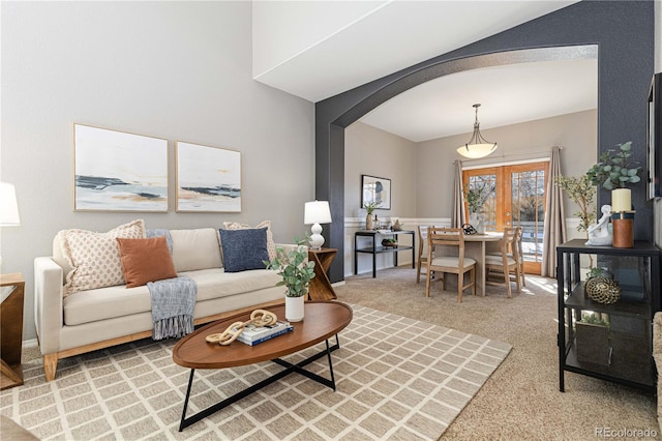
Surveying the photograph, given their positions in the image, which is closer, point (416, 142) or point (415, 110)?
point (415, 110)

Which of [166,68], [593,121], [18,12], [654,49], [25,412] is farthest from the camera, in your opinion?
[593,121]

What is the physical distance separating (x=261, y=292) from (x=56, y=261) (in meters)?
1.57

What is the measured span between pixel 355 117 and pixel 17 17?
331 centimetres

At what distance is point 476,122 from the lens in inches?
202

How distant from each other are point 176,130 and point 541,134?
5.53 meters

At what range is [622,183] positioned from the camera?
6.27 ft

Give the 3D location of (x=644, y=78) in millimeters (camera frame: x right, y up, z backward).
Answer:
(2033, 921, -2031)

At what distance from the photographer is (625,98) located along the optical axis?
2.09 m

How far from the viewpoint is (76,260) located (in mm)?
2305

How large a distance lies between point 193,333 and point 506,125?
6004 mm

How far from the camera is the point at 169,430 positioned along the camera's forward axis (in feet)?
4.68

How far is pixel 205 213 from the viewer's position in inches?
137

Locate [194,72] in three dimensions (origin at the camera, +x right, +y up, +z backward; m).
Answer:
(-1.45, 1.57, -3.34)

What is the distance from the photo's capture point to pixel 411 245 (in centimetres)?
665

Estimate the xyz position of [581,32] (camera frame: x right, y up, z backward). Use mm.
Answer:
(1871, 1400, -2340)

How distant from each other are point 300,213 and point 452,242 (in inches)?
79.1

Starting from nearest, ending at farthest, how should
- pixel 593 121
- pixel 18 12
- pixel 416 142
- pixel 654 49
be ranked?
pixel 654 49, pixel 18 12, pixel 593 121, pixel 416 142

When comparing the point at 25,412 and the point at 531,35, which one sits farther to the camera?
the point at 531,35

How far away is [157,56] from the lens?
10.1ft

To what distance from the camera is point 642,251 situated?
1.57 m

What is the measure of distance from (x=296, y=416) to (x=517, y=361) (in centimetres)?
156

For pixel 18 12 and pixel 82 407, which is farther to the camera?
pixel 18 12
